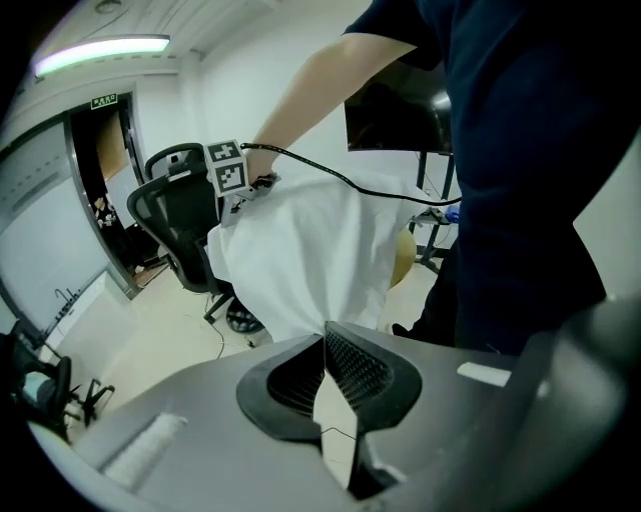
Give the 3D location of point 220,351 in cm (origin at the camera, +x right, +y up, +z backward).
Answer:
(-71.1, -69.9, -81.6)

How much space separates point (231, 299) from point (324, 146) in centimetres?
154.2

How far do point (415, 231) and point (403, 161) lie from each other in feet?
2.154

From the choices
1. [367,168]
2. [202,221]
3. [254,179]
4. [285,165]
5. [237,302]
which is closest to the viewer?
[254,179]

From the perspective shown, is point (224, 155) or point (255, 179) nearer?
point (224, 155)

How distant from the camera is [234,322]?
0.798 metres

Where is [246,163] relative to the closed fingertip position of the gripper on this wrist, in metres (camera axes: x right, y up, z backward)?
(-0.158, 0.227, -0.145)

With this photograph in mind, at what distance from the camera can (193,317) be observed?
1.023 metres

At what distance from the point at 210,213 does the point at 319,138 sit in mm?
1099

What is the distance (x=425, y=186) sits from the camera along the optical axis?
1088mm

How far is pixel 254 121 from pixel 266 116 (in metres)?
0.168

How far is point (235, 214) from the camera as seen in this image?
0.319 m

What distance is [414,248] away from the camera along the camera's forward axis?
41.9 centimetres

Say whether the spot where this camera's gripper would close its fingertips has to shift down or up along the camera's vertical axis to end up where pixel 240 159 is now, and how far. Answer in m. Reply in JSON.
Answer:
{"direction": "up", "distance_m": 0.214}

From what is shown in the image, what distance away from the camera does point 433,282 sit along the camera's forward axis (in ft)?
3.612

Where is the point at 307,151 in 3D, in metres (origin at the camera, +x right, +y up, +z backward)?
(-0.144, 0.938, -1.261)

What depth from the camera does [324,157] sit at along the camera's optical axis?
4.103ft

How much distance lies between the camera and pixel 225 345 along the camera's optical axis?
85.6 centimetres

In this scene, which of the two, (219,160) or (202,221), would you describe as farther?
(202,221)

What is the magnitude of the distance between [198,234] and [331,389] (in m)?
1.070

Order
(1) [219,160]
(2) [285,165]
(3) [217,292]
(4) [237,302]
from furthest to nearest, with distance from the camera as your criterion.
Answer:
(2) [285,165] → (4) [237,302] → (3) [217,292] → (1) [219,160]

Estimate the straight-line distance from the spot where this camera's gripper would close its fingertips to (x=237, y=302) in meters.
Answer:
1.027

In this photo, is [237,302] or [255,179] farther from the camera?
[237,302]

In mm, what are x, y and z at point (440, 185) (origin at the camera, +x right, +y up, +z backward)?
(978, 553, -1021)

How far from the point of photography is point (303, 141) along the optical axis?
1213 millimetres

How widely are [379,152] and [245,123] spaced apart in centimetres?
142.9

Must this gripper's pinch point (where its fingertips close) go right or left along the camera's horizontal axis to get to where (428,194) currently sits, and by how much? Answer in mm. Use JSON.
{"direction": "right", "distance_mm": 660}
